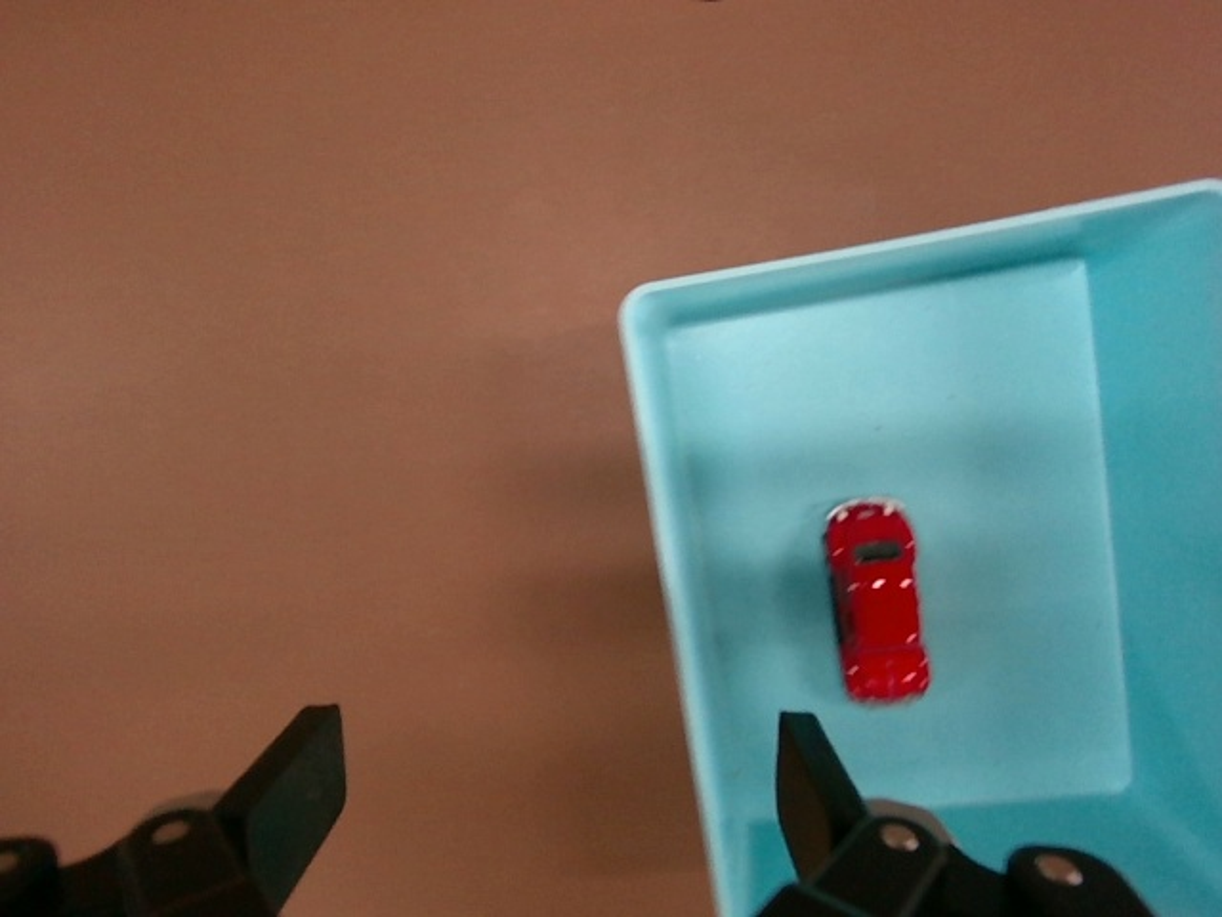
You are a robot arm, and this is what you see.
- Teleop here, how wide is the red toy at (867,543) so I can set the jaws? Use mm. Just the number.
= 41
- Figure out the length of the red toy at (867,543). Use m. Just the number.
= 0.106
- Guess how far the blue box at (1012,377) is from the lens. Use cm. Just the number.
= 38.7
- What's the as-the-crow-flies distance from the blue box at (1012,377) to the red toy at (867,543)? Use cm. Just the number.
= 11.9
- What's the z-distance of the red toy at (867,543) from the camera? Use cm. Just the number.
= 37.4
